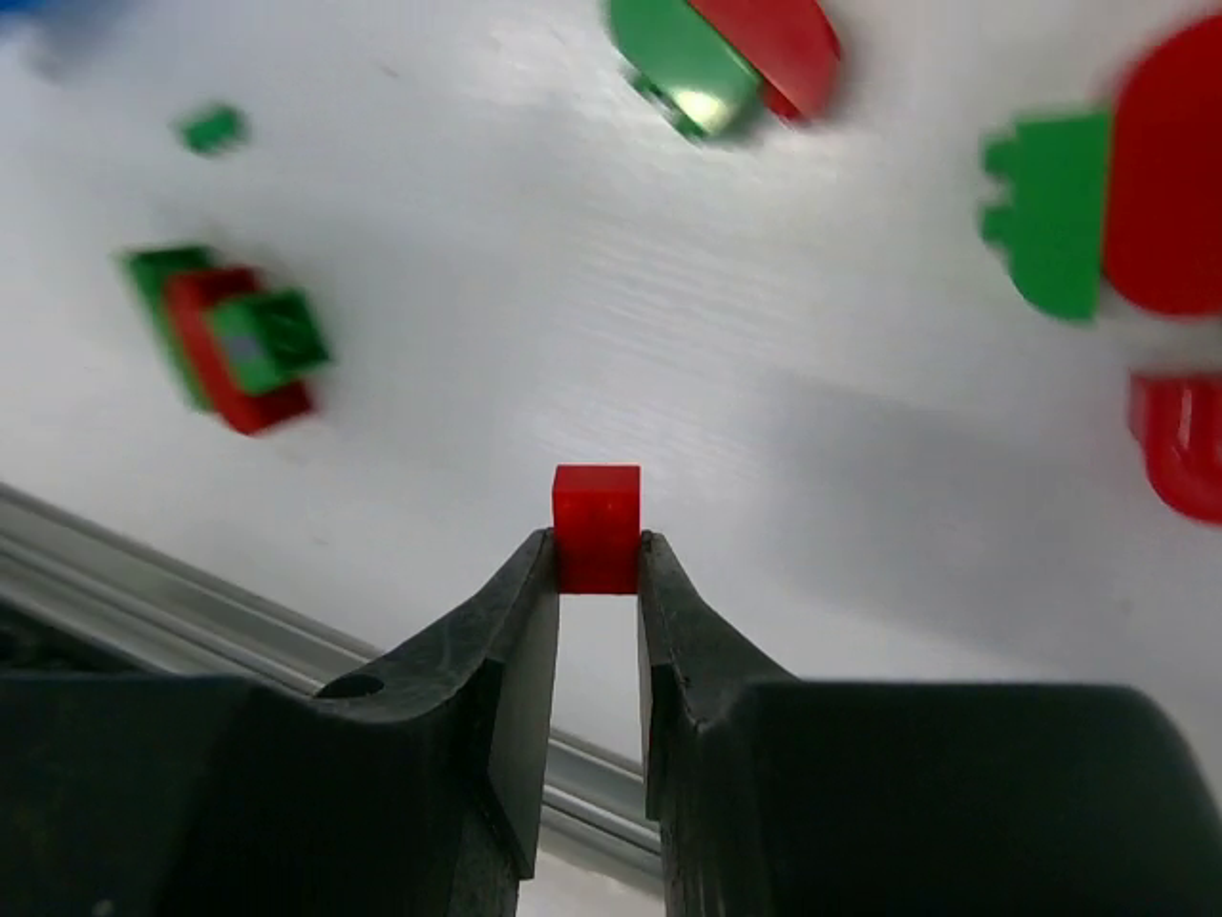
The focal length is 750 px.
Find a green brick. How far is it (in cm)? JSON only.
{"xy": [270, 339], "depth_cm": 27.0}
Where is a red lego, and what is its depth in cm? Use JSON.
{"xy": [596, 497], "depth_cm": 13.3}
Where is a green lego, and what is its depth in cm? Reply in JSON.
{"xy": [1054, 161], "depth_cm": 16.4}
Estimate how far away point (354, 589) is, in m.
0.336
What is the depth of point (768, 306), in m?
0.228
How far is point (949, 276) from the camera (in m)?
0.208
